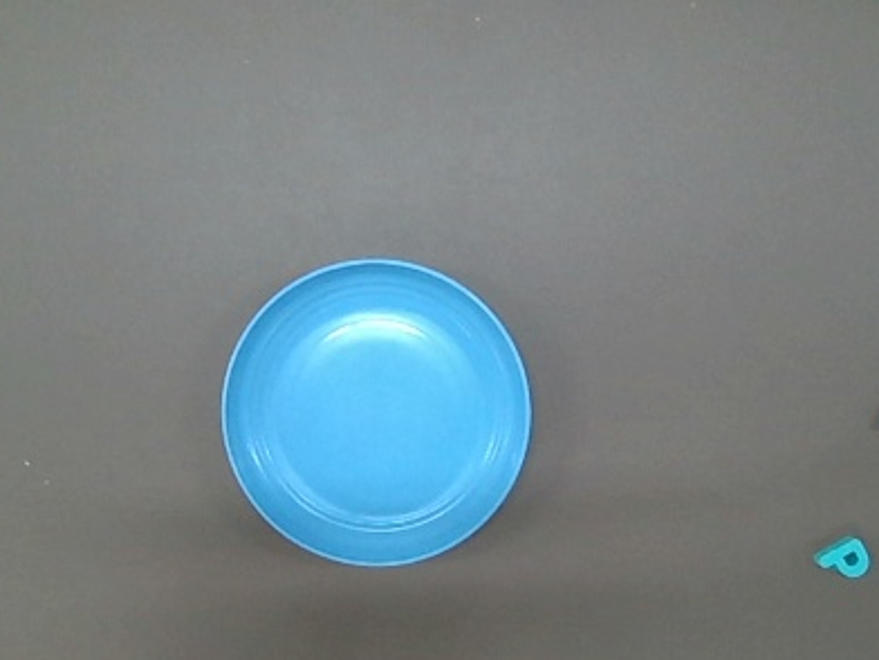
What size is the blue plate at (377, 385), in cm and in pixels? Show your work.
True size ≈ 19.7 cm
Opposite edges: (223, 413), (530, 413)
Apparent size = 530 - 223 = 307 px
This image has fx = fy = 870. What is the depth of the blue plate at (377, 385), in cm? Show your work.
Distance = focal length * true size / apparent size = 870 * 19.7 / 307 = 55.8 cm
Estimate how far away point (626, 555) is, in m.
0.592
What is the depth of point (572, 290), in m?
0.572
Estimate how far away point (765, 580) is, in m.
0.593
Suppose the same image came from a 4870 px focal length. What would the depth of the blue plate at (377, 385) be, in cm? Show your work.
Distance = focal length * true size / apparent size = 4870 * 19.7 / 307 = 312.5 cm
